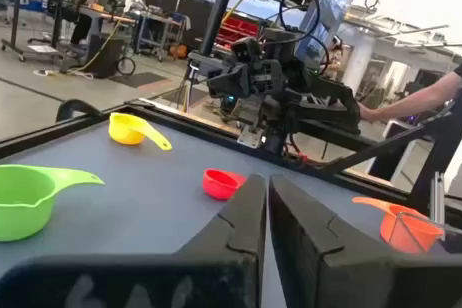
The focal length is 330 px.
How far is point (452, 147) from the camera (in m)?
0.698
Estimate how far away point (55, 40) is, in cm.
448.5
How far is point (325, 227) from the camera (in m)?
0.069
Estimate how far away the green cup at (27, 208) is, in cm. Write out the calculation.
True span ≈ 7.6 cm
Endpoints: (27, 166), (27, 236)
Span in pixels = 236 - 166 = 70 px
Depth = focal length * true span / span in pixels = 330 * 7.6 / 70 = 35.8 cm
